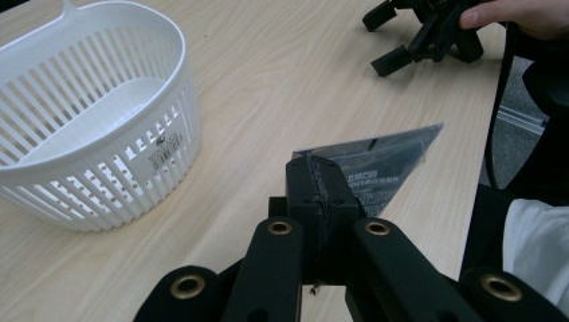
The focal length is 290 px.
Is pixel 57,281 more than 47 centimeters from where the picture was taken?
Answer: No.
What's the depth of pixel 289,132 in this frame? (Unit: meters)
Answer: Approx. 0.294 meters.
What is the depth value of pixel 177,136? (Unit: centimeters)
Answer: Approx. 21.0 centimeters.
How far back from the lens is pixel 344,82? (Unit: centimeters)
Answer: Approx. 34.2 centimeters.
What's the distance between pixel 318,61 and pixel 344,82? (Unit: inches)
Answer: Approx. 1.8 inches.
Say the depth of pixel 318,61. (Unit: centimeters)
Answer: Approx. 36.2 centimeters.
